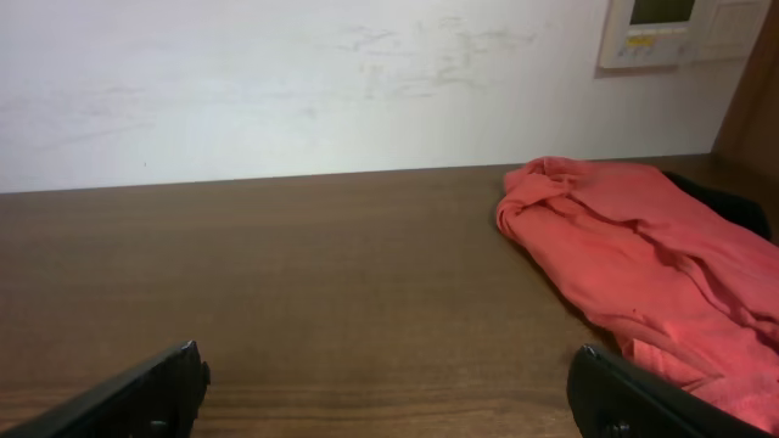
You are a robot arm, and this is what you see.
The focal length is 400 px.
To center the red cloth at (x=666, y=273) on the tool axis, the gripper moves 25.6 cm right and 12.4 cm down.
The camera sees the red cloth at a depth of 35.9 cm.
